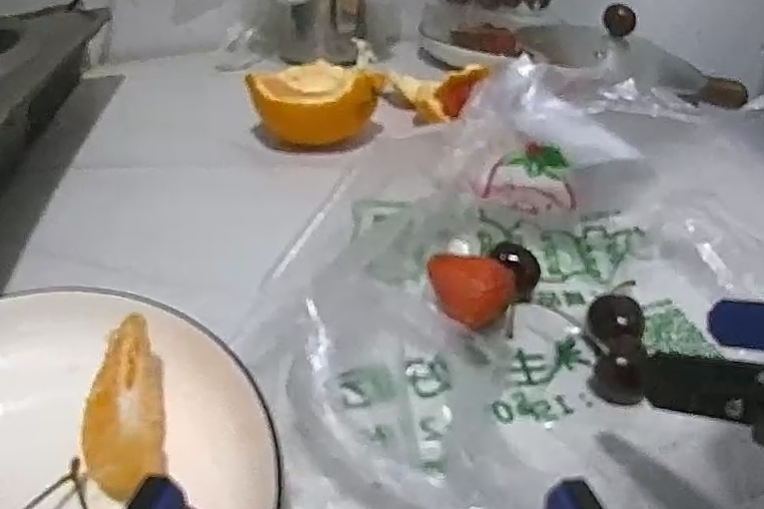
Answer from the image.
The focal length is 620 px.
If the strawberry at (473, 289) were perfectly sharp in this shot, would any blur on the orange segment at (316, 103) come from it being in front of the focus or behind the focus?
Answer:
Behind the focus
Splitting the picture with one vertical line so the strawberry at (473, 289) and the orange segment land on different sides, which side gets the strawberry at (473, 289): left or right?
Answer:
Right
If the orange segment were nudged slightly to the right from the camera's view, would the orange segment and the strawberry at (473, 289) end up further apart or closer together?
Answer:
Closer together
Imagine walking toward the camera from a point far beyond both objects along its line of sight. Which would you reach first, the orange segment or the strawberry at (473, 289)?
Answer:
The orange segment
A caption banner slides in from one edge of the photo. From which edge, top or bottom, must it come to cover the orange segment before the strawberry at (473, 289)?
Answer:
Top
